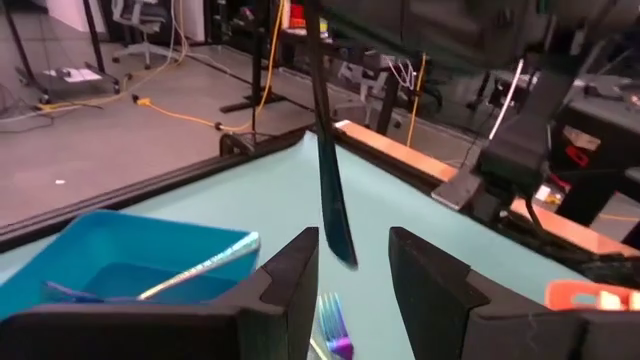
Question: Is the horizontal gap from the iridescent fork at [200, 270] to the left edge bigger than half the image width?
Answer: No.

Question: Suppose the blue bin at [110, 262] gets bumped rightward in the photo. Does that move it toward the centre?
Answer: Yes.

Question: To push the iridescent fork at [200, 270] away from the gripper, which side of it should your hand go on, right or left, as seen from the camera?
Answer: Right.

